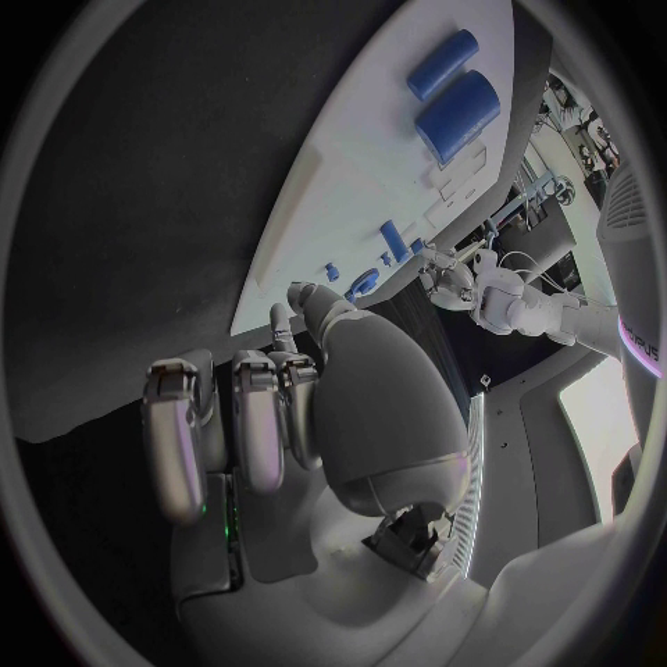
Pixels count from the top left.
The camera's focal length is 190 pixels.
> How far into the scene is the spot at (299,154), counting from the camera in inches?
3.6
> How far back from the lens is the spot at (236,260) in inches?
5.6
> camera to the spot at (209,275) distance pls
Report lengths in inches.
5.3
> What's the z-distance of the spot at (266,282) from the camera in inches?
6.0
